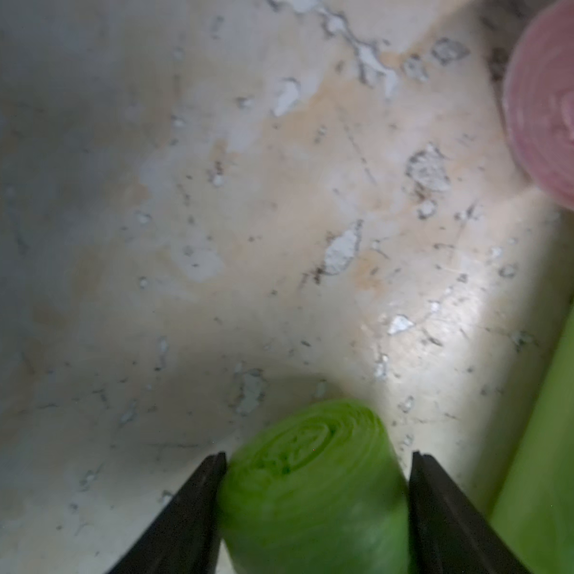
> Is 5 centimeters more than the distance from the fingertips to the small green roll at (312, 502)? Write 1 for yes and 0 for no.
1
